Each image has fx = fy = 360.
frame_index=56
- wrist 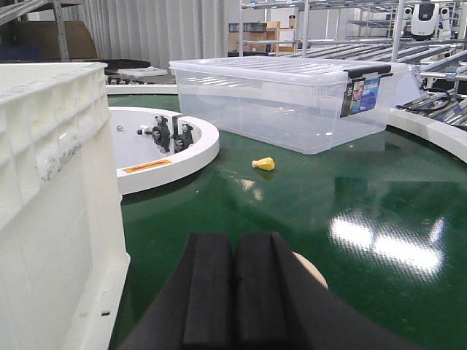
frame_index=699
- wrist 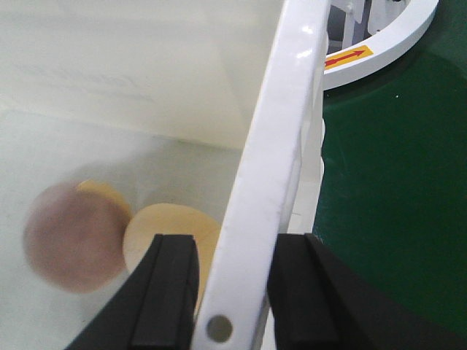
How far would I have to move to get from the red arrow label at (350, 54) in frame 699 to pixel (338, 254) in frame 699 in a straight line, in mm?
248 mm
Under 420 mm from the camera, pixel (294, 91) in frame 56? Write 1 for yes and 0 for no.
0
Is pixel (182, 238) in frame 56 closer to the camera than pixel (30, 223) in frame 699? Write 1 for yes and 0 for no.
0
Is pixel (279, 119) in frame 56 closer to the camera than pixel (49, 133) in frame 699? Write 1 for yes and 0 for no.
0
